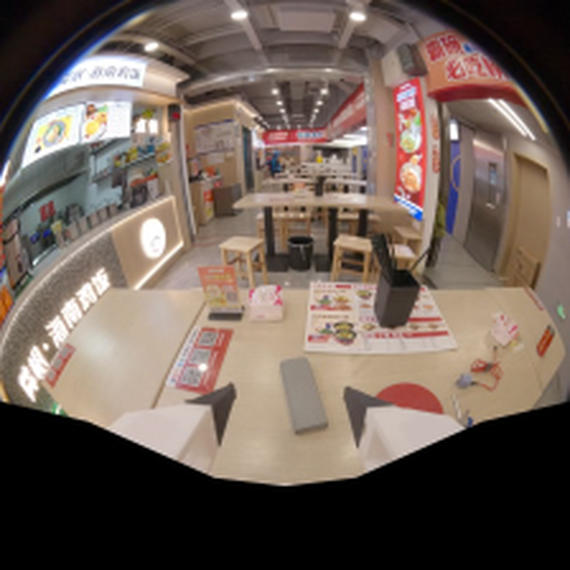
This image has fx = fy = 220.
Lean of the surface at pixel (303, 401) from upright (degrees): 88
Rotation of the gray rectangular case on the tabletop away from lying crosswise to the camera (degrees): 81
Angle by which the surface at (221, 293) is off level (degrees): 90
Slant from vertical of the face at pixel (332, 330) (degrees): 89
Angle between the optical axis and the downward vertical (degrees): 57
